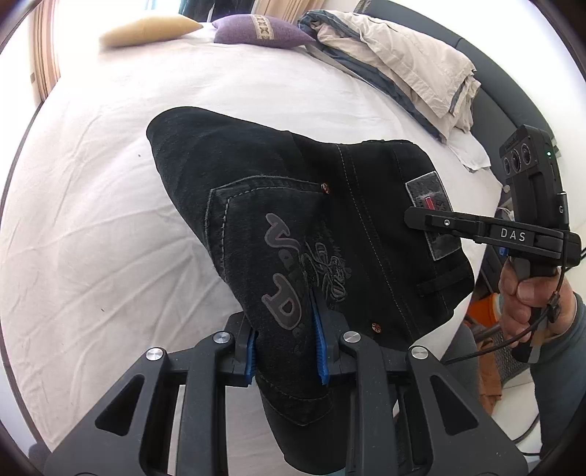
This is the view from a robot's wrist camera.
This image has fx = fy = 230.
In the real scene, the surface at (113, 313) and the surface at (331, 349) are separated by 182 mm, point to point.
The surface at (462, 209) sits 478 mm from the camera.
The depth of the surface at (442, 112) is 643 mm.
